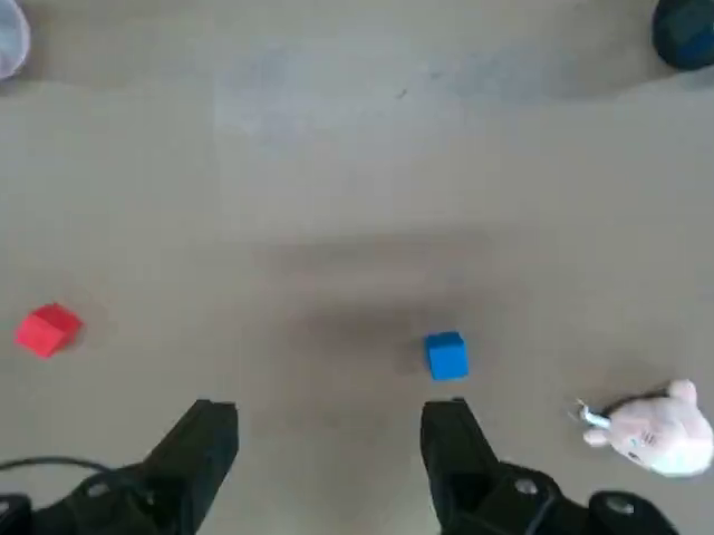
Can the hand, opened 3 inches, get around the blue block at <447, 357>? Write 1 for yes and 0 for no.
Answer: 1
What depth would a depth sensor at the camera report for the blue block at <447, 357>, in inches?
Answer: 16.6 inches.
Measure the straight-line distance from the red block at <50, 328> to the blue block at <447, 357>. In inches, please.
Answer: 15.1 inches.
